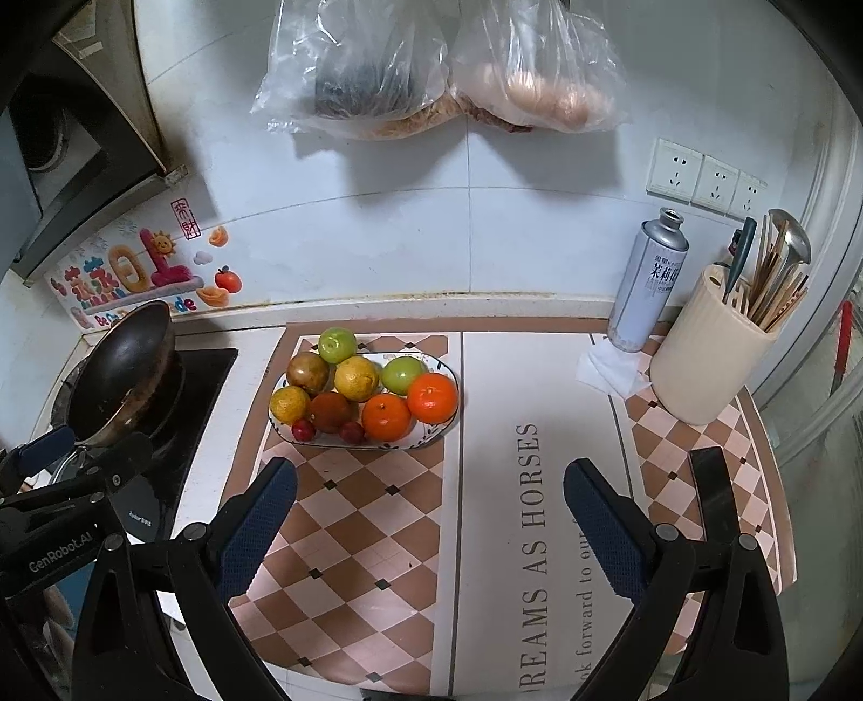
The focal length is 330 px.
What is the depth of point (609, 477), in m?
0.38
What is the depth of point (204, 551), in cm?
6.1
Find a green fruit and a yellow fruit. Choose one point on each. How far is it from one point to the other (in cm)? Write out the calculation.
Green fruit: pixel (337, 344), depth ≈ 45.4 cm
Yellow fruit: pixel (355, 380), depth ≈ 43.7 cm
Difference in the image plane ≈ 5.8 cm
Depth difference = 45.4 - 43.7 = 1.7 cm
Distance = √(difference in the image plane² + depth difference²) = √(5.8² + 1.7²) = 6.0 cm
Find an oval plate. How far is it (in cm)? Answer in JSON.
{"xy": [420, 434], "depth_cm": 43.0}
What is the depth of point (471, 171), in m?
0.39
